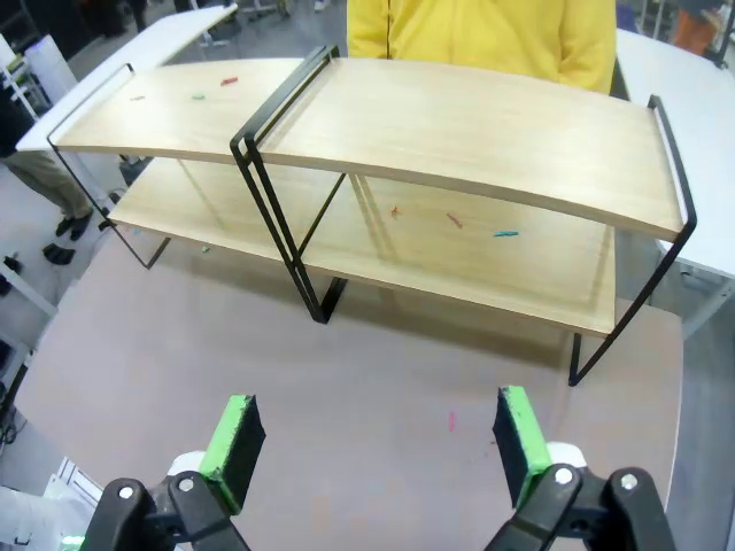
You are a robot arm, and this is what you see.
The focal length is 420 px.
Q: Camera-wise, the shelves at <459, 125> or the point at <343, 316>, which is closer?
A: the shelves at <459, 125>
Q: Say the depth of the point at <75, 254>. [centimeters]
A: 197.7 centimeters
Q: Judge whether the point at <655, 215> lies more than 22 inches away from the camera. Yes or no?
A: no
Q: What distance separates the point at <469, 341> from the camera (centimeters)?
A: 60.6 centimeters
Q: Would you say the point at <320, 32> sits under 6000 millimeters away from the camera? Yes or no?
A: yes
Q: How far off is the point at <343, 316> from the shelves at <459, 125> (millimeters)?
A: 378 millimeters
